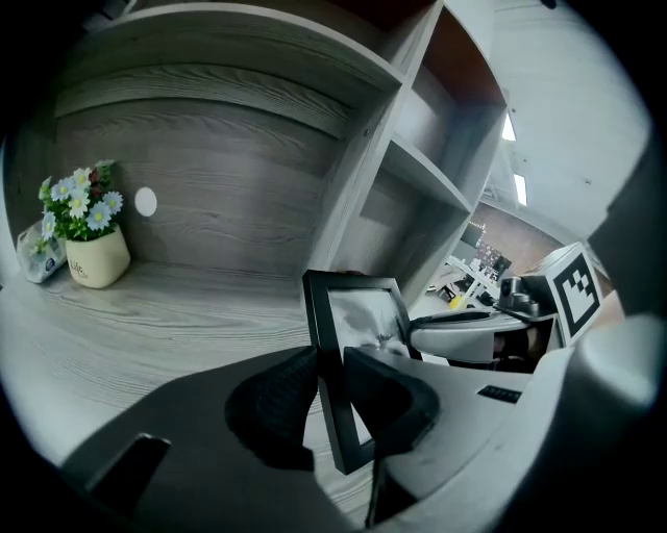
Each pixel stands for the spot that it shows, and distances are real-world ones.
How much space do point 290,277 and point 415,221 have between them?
337mm

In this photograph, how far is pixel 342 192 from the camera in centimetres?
18.7

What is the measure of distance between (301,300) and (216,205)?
22.3 centimetres

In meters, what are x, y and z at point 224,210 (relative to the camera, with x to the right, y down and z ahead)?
(-0.183, -0.093, 0.224)

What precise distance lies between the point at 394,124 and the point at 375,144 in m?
0.031

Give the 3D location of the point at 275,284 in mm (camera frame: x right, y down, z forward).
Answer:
(-115, 36, 296)

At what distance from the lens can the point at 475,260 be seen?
1772 millimetres

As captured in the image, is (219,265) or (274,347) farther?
(219,265)

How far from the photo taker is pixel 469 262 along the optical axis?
1.805 meters

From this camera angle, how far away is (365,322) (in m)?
0.130

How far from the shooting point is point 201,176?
18.1 cm

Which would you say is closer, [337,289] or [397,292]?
[337,289]

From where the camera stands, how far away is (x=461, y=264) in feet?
6.045

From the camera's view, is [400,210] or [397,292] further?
[400,210]

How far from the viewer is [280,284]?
302 mm

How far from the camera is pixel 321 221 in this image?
24.0 cm

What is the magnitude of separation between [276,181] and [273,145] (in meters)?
0.058
